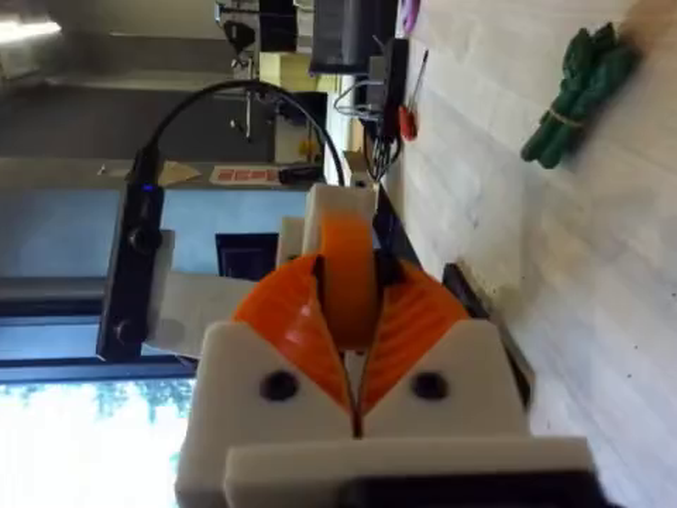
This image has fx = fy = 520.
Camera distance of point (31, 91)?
About 5710 mm.
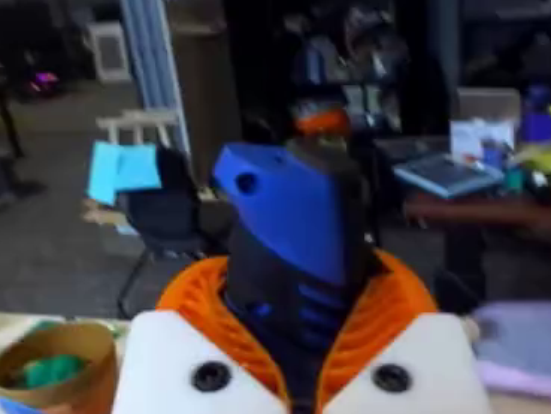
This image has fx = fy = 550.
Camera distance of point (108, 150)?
About 2315 mm.
